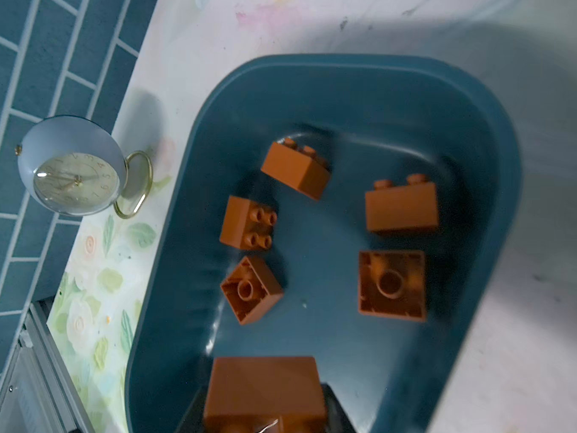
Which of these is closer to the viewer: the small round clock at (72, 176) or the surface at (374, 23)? The surface at (374, 23) is nearer.
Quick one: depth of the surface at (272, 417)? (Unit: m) It's roughly 0.068 meters from the lens.
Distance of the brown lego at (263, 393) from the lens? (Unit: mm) Maybe 73 millimeters.
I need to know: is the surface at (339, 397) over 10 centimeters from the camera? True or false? True
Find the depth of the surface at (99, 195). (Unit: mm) About 278 millimeters from the camera.
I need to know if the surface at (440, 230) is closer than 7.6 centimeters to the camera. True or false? False
